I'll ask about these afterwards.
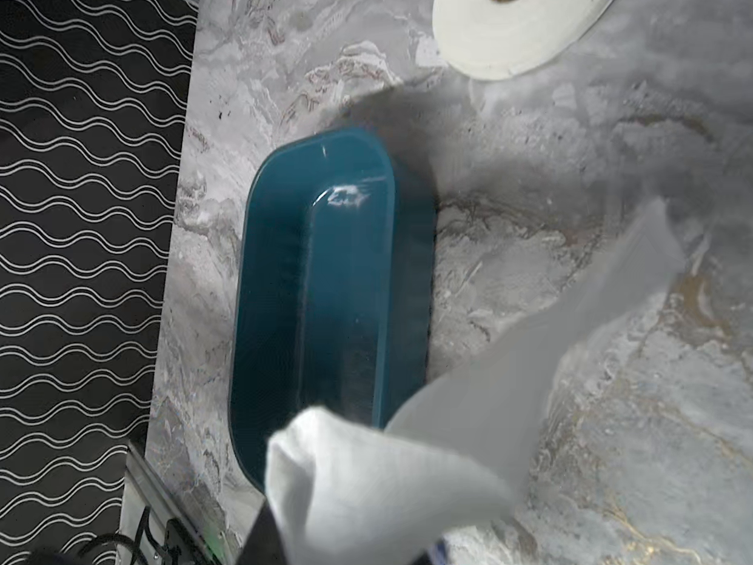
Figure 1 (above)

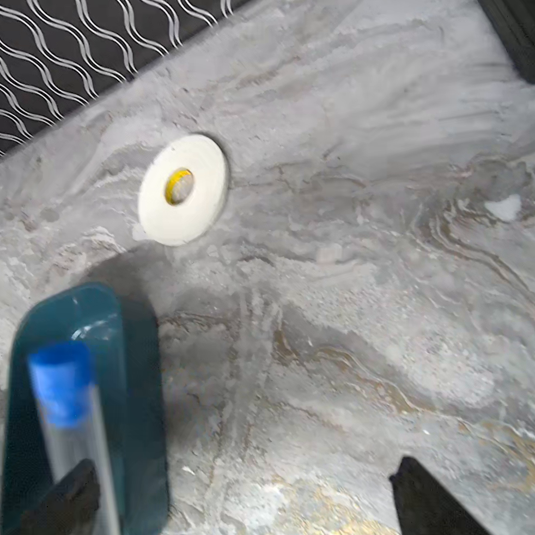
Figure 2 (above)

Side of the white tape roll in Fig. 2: left.
